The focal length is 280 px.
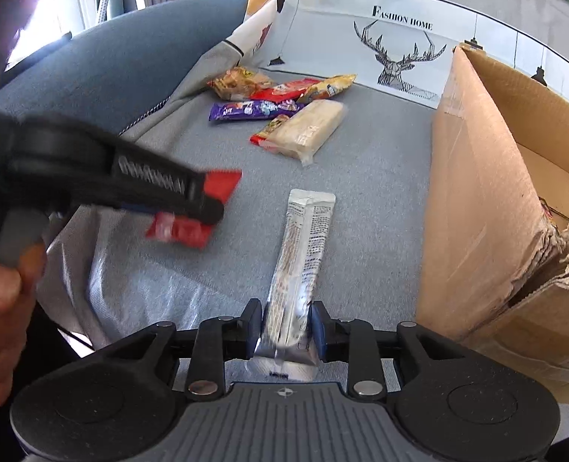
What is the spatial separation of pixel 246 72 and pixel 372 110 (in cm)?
19.3

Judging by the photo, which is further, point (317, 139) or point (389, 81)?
point (389, 81)

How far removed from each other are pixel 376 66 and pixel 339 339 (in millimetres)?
551

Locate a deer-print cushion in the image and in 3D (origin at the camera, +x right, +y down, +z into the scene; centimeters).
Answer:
[397, 46], at (23.1, -38.1, 44.9)

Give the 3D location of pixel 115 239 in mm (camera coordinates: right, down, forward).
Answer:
(-145, 6, 209)

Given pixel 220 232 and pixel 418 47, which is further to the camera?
pixel 418 47

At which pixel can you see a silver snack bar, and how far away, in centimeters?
(302, 267), 16.3 centimeters

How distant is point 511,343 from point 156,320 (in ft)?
0.708

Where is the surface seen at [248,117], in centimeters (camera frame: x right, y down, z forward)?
(-4.5, -14.4, 33.1)

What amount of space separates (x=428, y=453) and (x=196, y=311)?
0.173 metres

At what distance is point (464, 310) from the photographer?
0.356ft

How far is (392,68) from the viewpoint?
18.05 inches

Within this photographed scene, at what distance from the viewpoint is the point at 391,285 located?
7.61 inches

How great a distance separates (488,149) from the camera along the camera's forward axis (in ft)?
0.373

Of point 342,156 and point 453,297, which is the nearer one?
point 453,297

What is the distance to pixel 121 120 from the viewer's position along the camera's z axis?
26.6 centimetres

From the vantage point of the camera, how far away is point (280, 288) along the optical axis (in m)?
0.149

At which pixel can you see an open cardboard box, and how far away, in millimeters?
[487, 200], 108 millimeters

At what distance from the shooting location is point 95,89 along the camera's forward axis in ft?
0.714

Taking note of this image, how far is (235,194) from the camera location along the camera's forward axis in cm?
25.3
